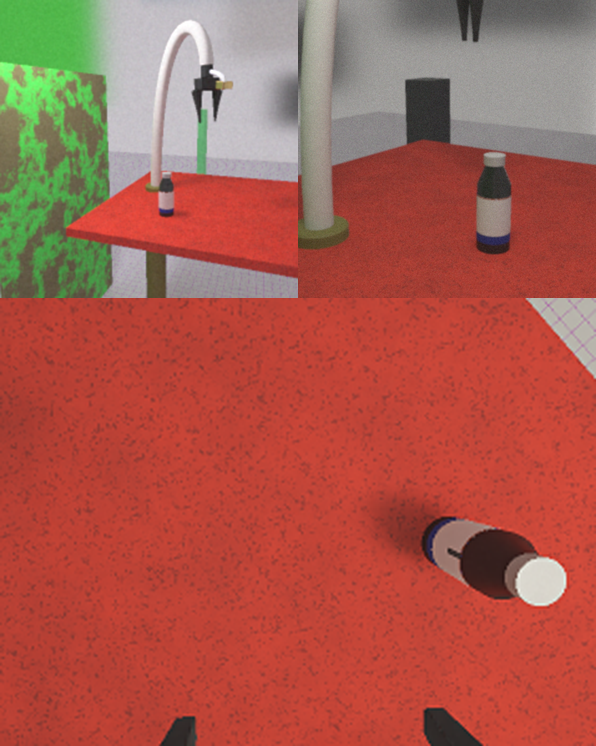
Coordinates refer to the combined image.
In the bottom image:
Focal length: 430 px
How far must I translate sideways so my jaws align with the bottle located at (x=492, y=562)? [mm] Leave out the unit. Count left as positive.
-143
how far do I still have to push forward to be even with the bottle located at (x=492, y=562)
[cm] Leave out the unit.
17.7
